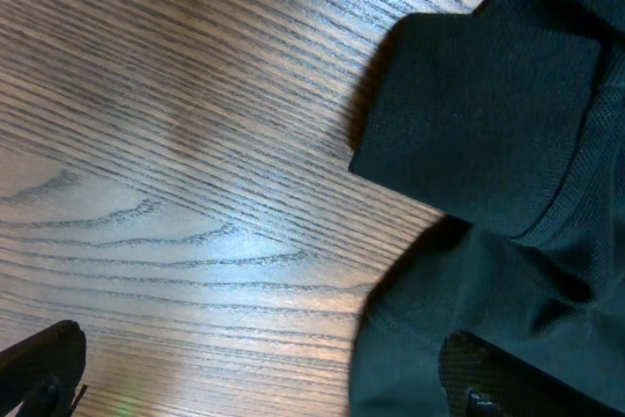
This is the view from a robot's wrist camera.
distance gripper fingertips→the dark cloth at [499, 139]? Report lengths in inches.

around 3.6 inches

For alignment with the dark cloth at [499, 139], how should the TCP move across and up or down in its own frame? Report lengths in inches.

2.8 inches to the right; 1.6 inches up

